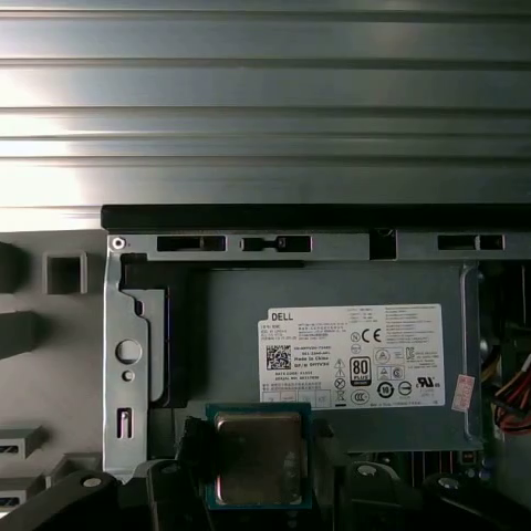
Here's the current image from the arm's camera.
The physical length of the white label seen at [340, 356] comes to roughly 76 millimeters.
Width-wise, the white label seen at [340, 356] comes in at 42 millimeters.
